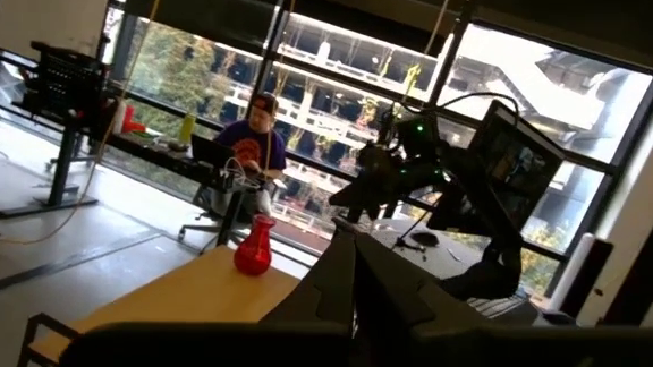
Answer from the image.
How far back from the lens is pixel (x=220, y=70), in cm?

355.1

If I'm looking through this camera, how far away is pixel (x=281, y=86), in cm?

349.3

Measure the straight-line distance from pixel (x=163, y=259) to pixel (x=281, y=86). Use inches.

74.2

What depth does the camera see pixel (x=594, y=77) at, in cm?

307.1

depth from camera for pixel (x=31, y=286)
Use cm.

183.6

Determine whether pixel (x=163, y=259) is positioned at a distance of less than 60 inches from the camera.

no

